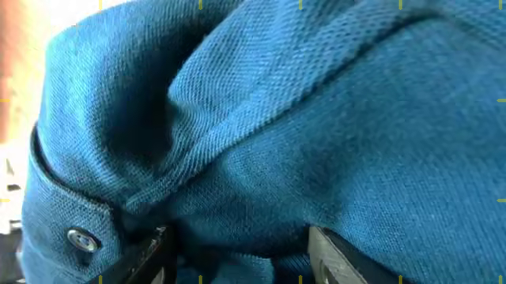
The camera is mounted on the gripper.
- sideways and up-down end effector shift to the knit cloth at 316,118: Right by 17 millimeters, up by 49 millimeters.
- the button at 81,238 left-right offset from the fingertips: Left by 58 millimeters.
